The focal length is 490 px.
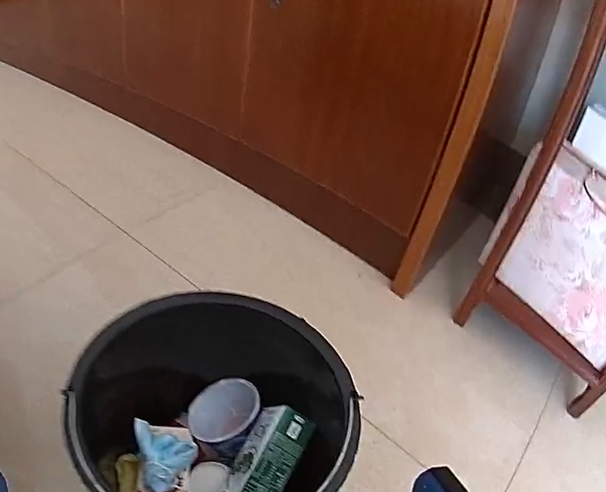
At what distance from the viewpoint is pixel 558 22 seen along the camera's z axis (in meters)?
0.823

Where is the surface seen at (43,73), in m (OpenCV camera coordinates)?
(-0.774, -0.579, 1.299)

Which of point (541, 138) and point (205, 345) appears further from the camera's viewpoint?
point (541, 138)

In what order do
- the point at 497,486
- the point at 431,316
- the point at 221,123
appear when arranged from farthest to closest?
the point at 221,123
the point at 431,316
the point at 497,486

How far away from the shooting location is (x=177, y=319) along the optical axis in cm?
44.2

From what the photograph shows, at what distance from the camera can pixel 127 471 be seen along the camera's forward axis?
43.5 centimetres

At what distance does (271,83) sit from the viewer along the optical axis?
826mm

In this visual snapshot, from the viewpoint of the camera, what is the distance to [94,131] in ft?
3.634

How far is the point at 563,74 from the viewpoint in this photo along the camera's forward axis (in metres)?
0.870

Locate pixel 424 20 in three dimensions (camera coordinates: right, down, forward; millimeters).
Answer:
(179, -315, 611)

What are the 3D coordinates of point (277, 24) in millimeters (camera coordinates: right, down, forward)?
(-28, -376, 757)

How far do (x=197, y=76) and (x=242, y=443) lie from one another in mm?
736

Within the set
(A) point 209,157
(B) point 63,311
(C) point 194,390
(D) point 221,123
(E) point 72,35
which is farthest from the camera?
(E) point 72,35

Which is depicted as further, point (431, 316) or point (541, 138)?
point (541, 138)

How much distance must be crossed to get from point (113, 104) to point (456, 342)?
0.982 meters

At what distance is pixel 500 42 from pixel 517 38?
0.078 meters

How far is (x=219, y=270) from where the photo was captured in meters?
0.815

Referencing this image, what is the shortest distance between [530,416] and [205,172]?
0.805 metres

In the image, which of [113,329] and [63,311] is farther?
[63,311]

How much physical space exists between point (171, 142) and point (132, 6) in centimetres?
34.0

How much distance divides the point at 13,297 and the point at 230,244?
39.4 cm

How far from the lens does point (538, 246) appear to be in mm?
712

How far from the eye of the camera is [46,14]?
1.136 meters
